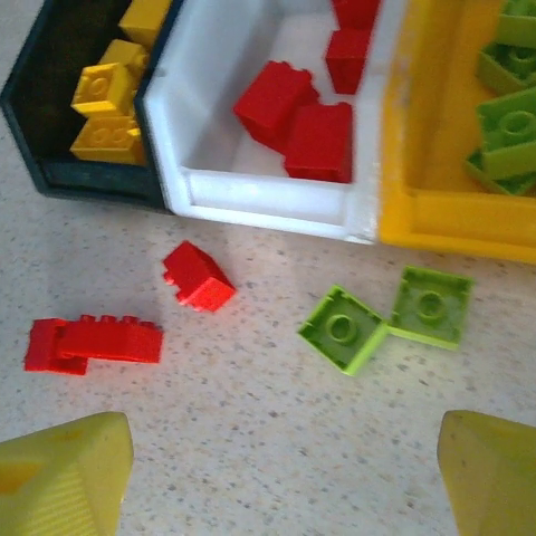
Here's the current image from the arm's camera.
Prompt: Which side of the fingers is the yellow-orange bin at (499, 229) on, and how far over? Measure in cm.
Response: right 9.1 cm

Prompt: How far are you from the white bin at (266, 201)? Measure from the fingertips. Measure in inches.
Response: 5.9 in

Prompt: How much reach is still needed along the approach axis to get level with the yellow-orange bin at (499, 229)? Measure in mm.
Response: 103 mm

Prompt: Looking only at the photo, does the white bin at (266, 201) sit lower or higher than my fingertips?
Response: higher

